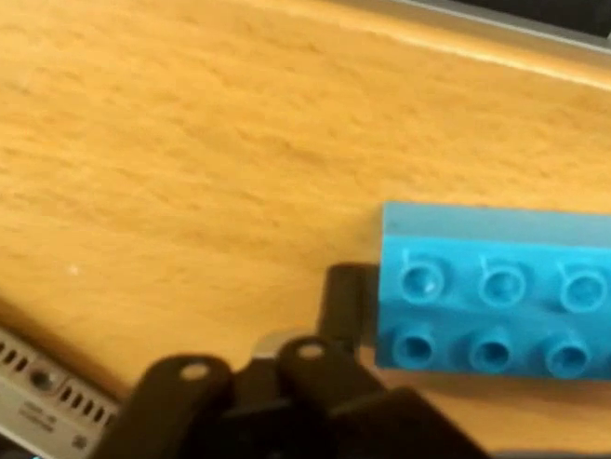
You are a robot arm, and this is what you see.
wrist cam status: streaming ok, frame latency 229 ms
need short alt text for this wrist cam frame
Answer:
Blue toy brick on a wooden table beside a dark gripper
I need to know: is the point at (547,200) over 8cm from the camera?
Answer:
yep
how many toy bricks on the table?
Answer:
Just one
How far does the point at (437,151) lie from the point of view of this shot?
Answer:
15.3cm
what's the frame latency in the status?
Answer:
The frame latency is 229 ms.
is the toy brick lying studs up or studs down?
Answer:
It's sitting with its studs facing up.
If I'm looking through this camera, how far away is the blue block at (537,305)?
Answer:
13.9cm
